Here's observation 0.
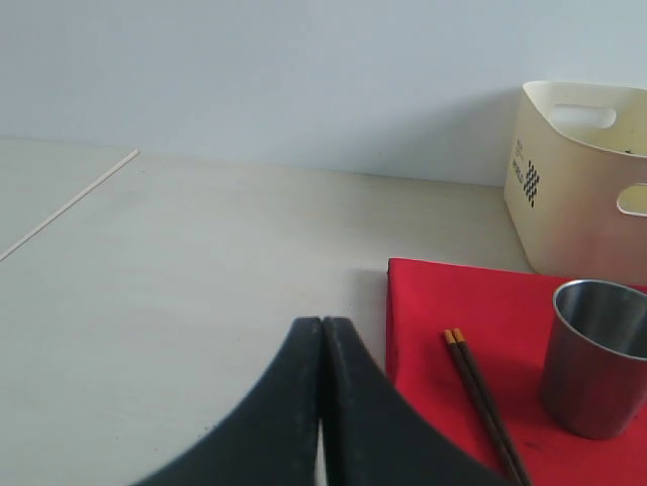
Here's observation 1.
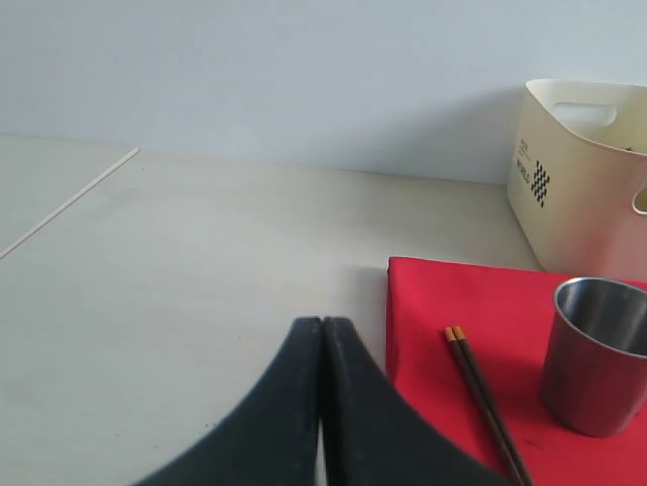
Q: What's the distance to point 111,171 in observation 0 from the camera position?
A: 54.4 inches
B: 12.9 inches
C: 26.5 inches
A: C
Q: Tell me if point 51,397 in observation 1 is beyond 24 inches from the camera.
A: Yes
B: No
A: B
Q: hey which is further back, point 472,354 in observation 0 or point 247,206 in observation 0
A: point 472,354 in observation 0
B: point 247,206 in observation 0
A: B
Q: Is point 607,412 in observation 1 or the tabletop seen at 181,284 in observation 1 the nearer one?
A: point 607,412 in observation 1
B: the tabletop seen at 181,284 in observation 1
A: A
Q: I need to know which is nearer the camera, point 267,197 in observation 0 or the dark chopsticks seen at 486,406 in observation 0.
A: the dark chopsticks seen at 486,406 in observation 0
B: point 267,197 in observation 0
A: A
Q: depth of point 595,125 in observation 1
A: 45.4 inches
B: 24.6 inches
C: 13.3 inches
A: B
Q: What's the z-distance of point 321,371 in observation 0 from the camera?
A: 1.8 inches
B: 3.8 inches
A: B
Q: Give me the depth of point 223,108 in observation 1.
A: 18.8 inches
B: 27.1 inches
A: B
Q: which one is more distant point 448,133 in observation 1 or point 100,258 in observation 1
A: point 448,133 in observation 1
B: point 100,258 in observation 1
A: A
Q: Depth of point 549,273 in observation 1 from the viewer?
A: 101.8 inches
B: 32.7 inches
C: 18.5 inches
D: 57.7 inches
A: C
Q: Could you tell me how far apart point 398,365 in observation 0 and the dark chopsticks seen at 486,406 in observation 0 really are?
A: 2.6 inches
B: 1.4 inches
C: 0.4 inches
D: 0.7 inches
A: A
